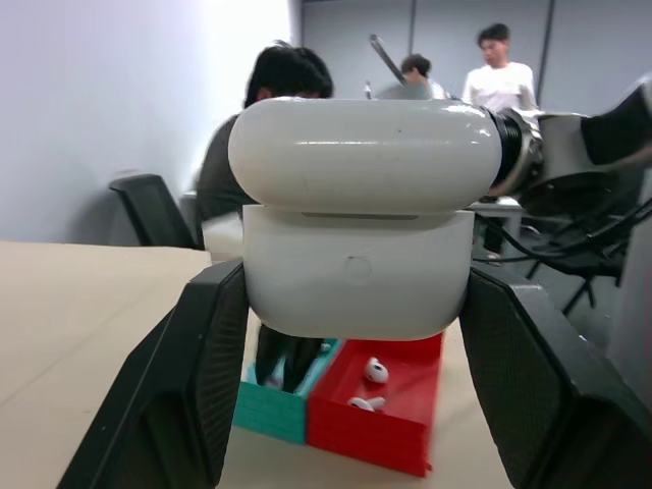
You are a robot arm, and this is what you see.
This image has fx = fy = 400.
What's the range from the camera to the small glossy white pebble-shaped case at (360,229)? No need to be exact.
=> 9 cm.
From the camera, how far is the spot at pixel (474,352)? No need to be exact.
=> 9 cm.
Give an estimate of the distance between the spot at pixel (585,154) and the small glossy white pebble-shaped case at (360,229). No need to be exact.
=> 31 cm.
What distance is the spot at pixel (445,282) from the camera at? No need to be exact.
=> 9 cm.
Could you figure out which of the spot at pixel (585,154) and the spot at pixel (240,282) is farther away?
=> The spot at pixel (585,154).
